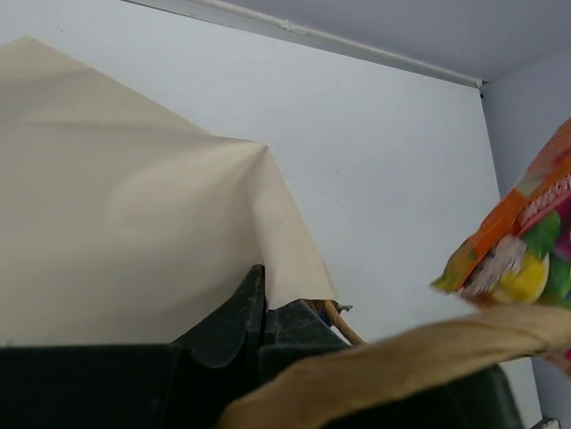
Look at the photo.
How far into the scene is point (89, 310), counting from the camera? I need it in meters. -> 0.342 meters.
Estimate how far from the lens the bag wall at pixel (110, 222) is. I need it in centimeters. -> 34.7 centimeters.
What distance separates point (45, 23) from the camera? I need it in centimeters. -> 39.4 centimeters.
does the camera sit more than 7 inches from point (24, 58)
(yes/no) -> Yes.
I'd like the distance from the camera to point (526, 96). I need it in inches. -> 32.7 inches.
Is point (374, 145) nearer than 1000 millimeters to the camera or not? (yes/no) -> Yes.
